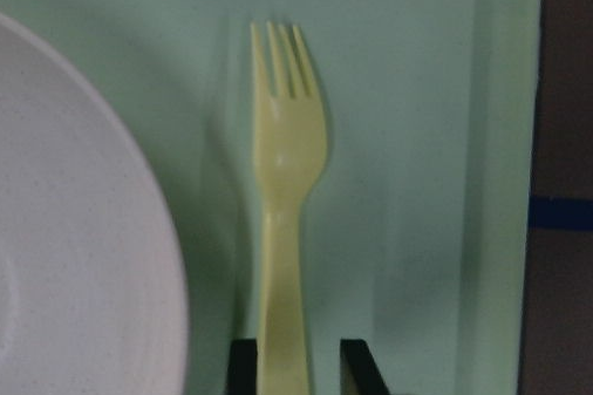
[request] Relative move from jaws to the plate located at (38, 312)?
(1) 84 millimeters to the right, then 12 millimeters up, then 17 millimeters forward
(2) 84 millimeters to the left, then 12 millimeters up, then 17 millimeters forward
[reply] 2
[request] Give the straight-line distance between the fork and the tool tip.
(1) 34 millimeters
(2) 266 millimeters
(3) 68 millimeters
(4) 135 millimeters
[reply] 3
